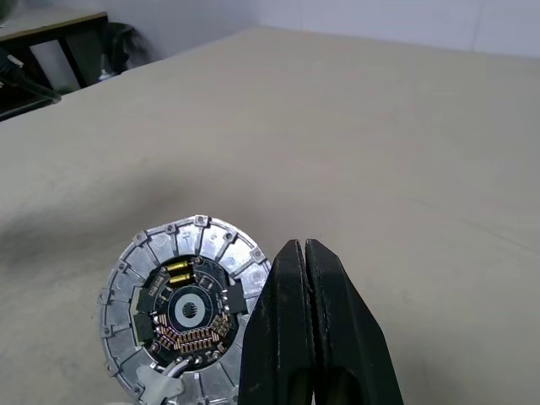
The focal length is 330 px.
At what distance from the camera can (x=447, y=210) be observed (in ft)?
0.862

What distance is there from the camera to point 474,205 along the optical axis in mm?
263

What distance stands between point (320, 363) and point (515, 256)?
0.726ft

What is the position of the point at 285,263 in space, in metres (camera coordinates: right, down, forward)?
(0.005, 0.015, 0.082)

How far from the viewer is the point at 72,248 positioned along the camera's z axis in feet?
0.946

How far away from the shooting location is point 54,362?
0.675 ft

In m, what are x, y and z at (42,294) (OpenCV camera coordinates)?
(-0.170, 0.070, 0.251)

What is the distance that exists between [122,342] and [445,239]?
0.718 feet

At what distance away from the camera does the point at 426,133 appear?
35.8cm

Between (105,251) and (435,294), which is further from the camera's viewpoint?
(105,251)

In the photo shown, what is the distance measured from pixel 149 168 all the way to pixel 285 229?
0.195 m

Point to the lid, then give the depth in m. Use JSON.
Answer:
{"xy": [182, 316], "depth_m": 0.160}

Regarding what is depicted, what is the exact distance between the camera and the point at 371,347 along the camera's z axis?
0.209 ft

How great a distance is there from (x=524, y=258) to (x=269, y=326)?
0.743 ft

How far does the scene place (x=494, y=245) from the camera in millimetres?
230

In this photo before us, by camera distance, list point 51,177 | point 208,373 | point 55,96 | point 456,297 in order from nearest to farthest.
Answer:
point 208,373 < point 456,297 < point 55,96 < point 51,177

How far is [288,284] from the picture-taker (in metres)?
0.075

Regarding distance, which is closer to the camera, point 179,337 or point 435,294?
point 179,337
